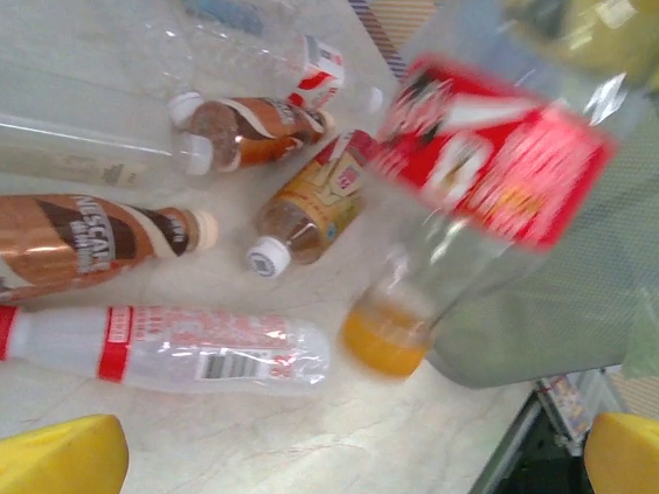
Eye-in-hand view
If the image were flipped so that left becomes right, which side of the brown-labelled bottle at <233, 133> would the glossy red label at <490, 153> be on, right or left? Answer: Left.
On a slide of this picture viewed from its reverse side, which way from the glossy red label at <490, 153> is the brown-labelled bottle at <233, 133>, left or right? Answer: Right.
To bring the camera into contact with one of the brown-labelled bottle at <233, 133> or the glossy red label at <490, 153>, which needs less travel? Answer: The glossy red label.
